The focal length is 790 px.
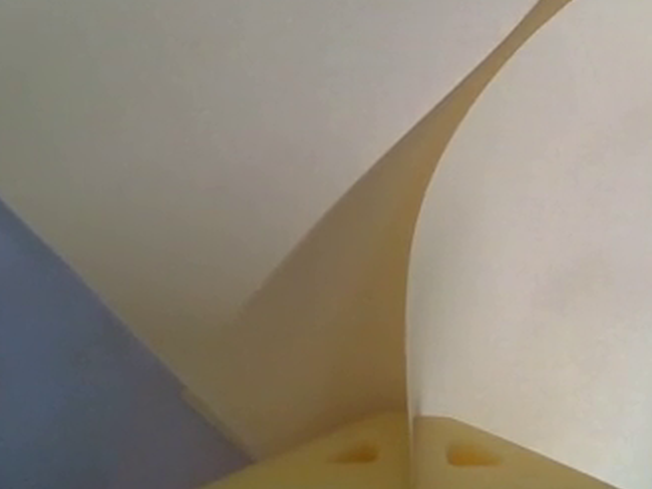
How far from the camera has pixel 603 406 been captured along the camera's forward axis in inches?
4.18

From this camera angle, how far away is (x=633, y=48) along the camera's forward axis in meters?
0.091

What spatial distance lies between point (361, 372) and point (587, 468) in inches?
1.55

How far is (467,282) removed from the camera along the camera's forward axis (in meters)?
0.093

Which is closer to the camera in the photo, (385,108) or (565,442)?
(385,108)

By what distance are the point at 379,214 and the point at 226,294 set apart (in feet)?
0.061

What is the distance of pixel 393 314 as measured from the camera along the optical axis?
9.1cm

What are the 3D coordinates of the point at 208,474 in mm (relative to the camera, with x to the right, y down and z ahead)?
(-13, 25, 90)

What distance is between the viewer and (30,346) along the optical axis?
0.079 m

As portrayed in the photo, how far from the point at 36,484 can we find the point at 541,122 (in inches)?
2.61

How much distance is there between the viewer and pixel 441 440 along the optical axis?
0.084m

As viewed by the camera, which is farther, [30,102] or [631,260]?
[631,260]

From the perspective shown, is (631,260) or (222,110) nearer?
(222,110)

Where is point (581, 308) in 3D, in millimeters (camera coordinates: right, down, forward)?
(33, 8, 100)

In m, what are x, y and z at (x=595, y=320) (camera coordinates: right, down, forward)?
(0.035, 0.010, 0.101)

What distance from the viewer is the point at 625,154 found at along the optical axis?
95 millimetres

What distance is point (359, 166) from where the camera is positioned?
0.084 m

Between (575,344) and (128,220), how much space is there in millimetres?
58

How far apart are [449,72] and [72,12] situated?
0.039 m

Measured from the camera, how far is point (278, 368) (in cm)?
8.8

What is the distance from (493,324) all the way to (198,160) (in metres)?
0.041
